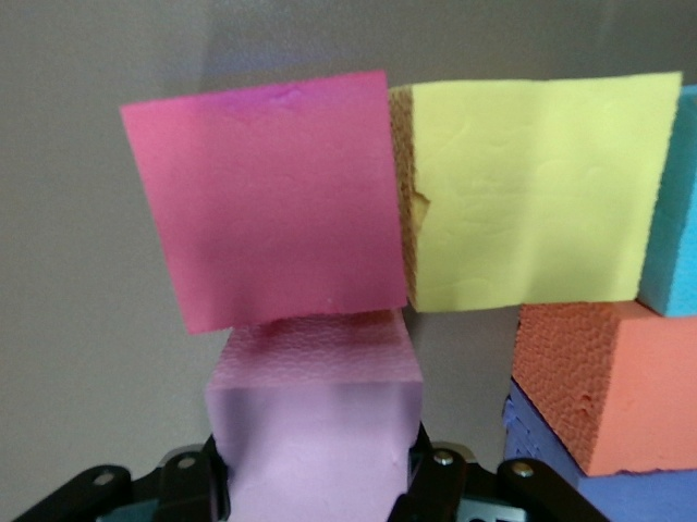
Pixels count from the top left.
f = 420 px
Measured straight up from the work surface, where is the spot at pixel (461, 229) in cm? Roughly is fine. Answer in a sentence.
Its height is 6 centimeters.

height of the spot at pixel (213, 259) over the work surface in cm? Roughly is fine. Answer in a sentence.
It's 6 centimeters up.

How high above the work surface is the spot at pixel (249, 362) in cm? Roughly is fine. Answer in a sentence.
It's 6 centimeters up.

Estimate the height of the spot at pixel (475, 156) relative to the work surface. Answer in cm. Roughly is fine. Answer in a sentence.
It's 6 centimeters up.

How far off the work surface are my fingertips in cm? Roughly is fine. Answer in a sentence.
The tips are 3 centimeters up.

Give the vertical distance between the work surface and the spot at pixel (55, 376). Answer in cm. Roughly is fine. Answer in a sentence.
Its height is 0 centimeters.

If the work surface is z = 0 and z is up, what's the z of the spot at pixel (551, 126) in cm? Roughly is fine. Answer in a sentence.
Its height is 6 centimeters.

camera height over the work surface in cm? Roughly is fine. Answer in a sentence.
The camera is at 16 centimeters.

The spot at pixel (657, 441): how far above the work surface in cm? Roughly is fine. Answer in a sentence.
It's 6 centimeters up.

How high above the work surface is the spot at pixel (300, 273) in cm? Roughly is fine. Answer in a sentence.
Its height is 6 centimeters.

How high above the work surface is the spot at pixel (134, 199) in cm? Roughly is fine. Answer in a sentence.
It's 0 centimeters up.

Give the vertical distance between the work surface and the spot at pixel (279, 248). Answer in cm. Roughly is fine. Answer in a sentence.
It's 6 centimeters up.

